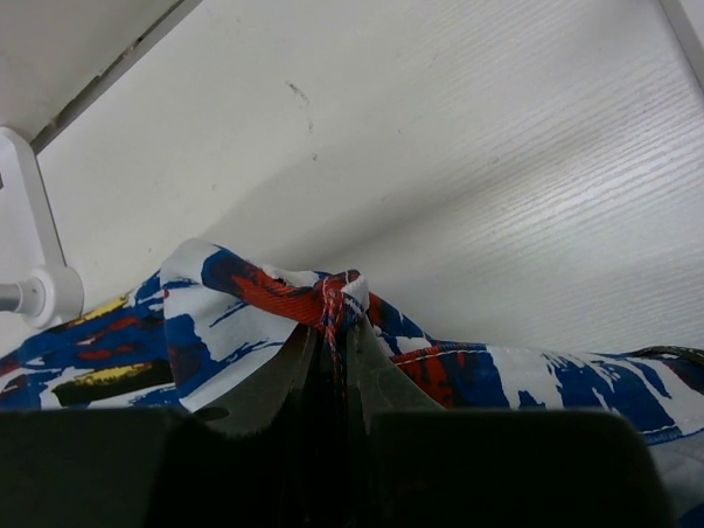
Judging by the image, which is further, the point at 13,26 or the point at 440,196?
the point at 13,26

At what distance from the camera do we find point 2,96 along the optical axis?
0.438 meters

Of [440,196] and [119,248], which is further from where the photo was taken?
[119,248]

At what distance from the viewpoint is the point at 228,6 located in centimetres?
35.9

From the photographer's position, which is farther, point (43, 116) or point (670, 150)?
point (43, 116)

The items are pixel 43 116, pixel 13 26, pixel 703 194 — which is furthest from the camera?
pixel 43 116

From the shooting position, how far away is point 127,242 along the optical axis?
406 millimetres

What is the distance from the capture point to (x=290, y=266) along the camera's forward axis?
32.0 centimetres

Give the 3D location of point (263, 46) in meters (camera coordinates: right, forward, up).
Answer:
(-0.066, 0.340, 0.161)

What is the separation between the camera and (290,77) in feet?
1.072

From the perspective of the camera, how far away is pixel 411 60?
0.282 meters

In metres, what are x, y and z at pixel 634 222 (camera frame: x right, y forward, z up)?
(0.138, 0.223, 0.020)

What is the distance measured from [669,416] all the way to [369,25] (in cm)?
27.2

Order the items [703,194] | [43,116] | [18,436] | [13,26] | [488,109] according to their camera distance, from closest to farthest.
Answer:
[18,436]
[703,194]
[488,109]
[13,26]
[43,116]

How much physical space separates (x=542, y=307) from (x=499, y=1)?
6.78 inches

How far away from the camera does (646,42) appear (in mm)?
222

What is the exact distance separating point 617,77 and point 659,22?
29 mm

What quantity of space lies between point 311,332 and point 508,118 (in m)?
0.189

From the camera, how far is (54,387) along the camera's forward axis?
0.408m

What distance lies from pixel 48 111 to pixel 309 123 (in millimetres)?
328

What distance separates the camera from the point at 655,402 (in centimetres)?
19.0

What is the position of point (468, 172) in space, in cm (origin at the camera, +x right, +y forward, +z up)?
(6.7, 26.3, 5.2)

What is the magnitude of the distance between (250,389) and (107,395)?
0.349 meters
